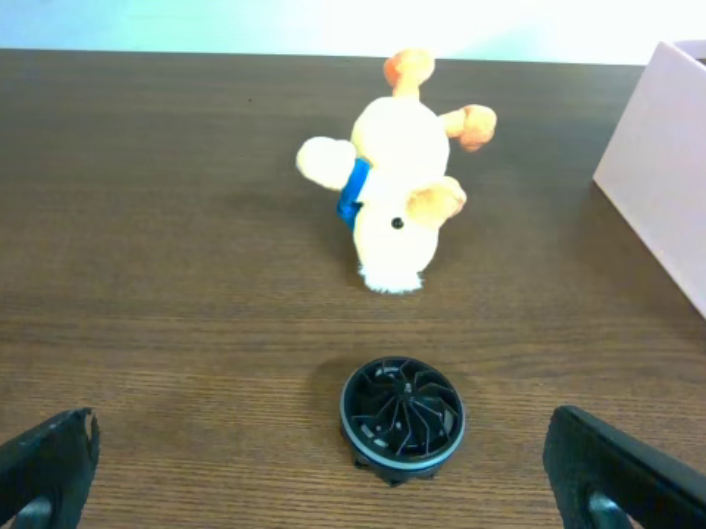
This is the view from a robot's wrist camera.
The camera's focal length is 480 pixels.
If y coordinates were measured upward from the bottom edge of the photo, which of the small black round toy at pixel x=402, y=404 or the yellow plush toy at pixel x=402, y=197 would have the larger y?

the yellow plush toy

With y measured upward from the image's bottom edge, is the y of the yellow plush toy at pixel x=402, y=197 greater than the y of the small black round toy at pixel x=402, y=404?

yes

